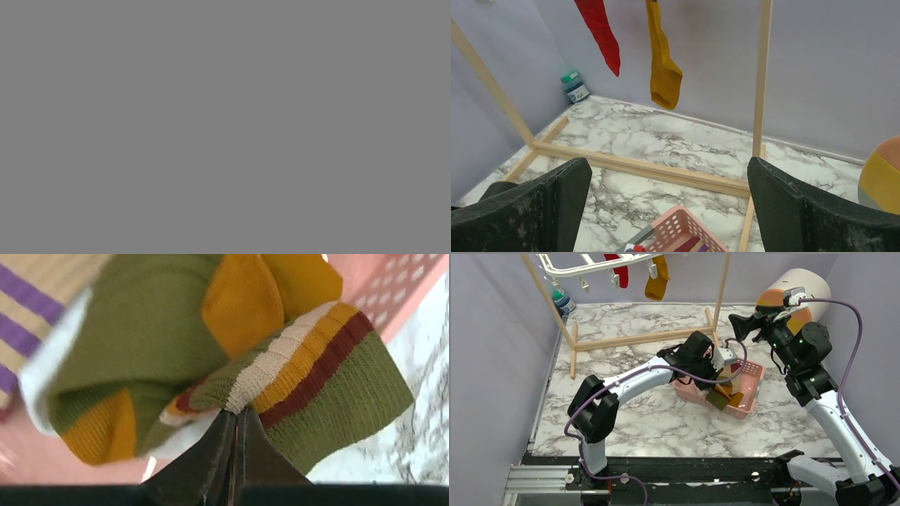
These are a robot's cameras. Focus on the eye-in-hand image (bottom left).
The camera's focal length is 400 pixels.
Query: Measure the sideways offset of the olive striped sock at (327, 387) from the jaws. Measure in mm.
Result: Probably 31 millimetres to the right.
